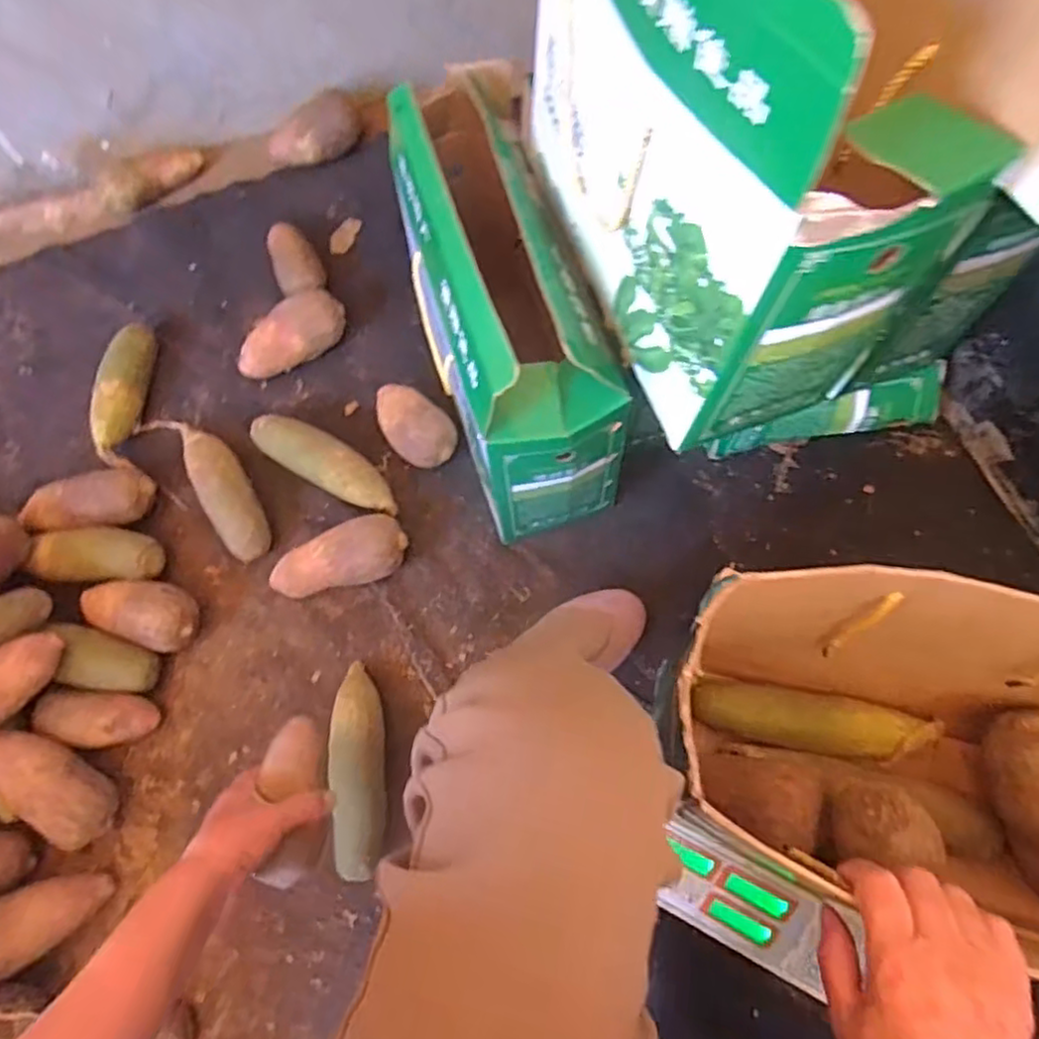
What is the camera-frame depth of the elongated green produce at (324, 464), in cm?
85.2
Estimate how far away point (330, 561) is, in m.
0.774
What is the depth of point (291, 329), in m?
0.877
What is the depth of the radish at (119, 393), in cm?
89.5
